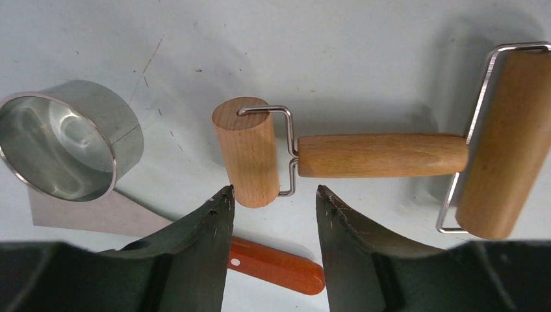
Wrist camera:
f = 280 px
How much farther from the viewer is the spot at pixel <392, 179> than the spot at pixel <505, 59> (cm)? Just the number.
4.5
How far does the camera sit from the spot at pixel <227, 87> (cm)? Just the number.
16.6
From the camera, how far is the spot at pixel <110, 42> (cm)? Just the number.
15.9
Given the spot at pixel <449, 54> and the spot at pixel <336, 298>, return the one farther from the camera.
spot at pixel <449, 54>
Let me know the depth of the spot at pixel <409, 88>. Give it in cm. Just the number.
15.8
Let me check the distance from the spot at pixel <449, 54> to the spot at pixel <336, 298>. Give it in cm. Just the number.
13.6
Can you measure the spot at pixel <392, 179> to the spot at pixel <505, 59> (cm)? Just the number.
8.8
